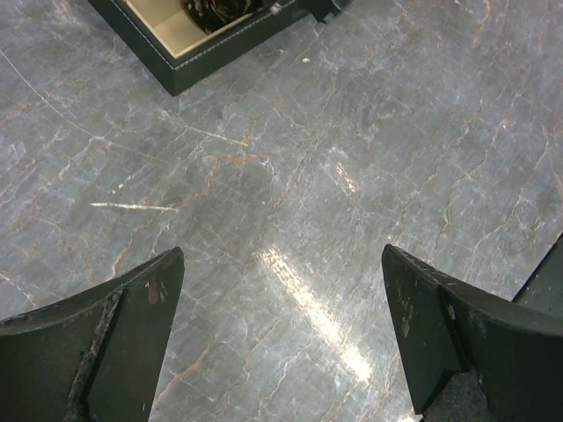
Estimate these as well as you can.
How far does the surface at (326, 272) lie from the point of view of this shot?

~326 mm

How far does the surface at (504, 383) lie from the point of view of this shot?

~67 mm

How far does the surface at (34, 348) lie from the point of view of this shot?

~62 mm

How far does the surface at (429, 28) lie from the point of view of this shot?

~442 mm

How far does the surface at (420, 342) lie from the point of view of this shot?

~108 mm

How far does the surface at (127, 403) lie from the point of view of this shot?

~97 mm

